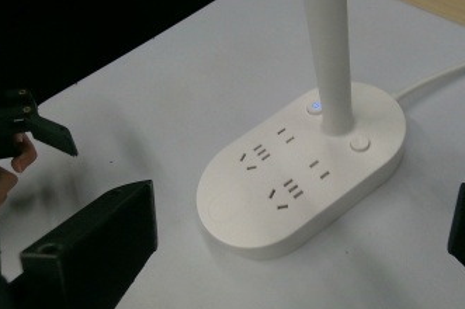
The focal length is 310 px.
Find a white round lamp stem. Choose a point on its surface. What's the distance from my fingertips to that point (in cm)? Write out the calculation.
Where the fingertips would meet: at (294, 184), depth ≈ 11.2 cm
White round lamp stem: at (329, 16), depth ≈ 15.8 cm
Forward = object depth - fingertip depth = 15.8 - 11.2 = 4.6 cm
Right of the fingertips ≈ 2.2 cm
Down from the fingertips ≈ -8.5 cm
Total distance = sqrt(forward^2 + right^2 + down^2) = sqrt(4.6^2 + 2.2^2 + (-8.5)^2) = 9.9 cm
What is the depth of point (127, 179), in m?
0.31
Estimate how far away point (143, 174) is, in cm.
30.9
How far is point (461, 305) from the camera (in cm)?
18.5
